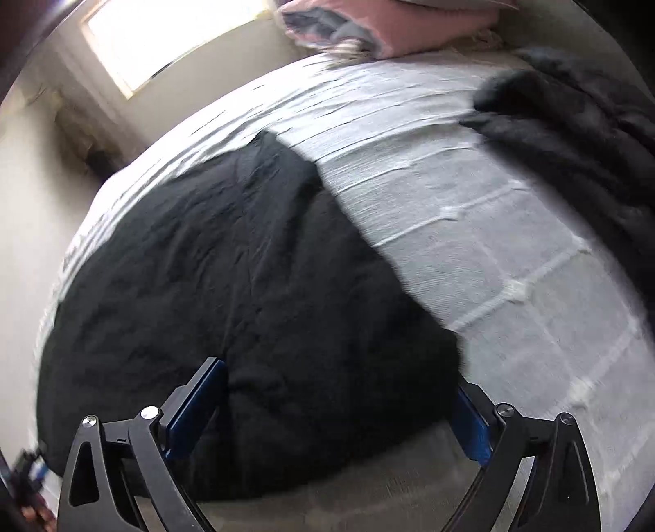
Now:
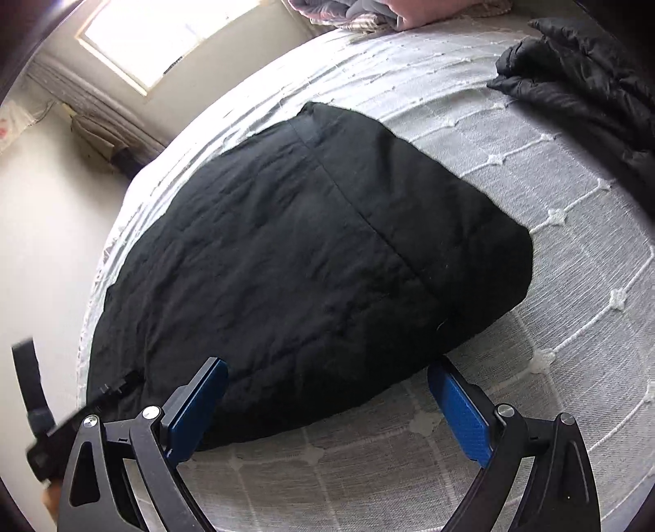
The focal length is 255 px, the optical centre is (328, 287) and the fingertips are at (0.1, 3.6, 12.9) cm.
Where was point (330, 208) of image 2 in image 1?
[233, 283]
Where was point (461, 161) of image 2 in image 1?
[408, 214]
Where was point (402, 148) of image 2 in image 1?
[321, 209]
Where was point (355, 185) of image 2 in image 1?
[261, 256]
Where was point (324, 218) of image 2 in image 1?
[225, 296]
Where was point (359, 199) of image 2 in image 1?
[259, 278]
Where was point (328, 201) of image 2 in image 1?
[234, 272]
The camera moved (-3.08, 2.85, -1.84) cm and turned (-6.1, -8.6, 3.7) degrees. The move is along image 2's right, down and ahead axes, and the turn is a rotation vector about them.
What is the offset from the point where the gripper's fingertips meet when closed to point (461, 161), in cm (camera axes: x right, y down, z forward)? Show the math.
Match in image 1: (408, 214)
Lens distortion: too large to triangulate
Depth by eye ≈ 15.5 cm
Right of the camera ≈ 9.9 cm
Down from the camera ≈ -9.5 cm
From the fingertips = (right, down, depth) - fingertips = (9.9, -9.5, 15.5) - (0.1, 3.6, 12.9) = (9.8, -13.1, 2.6) cm
Between the fingers? no
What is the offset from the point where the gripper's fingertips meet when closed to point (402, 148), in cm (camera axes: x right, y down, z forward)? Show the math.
Match in image 1: (321, 209)
Lens distortion: too large to triangulate
Depth by eye ≈ 14.0 cm
Right of the camera ≈ 4.7 cm
Down from the camera ≈ -8.9 cm
From the fingertips = (right, down, depth) - fingertips = (4.7, -8.9, 14.0) - (0.1, 3.6, 12.9) = (4.6, -12.5, 1.1) cm
Between the fingers? no
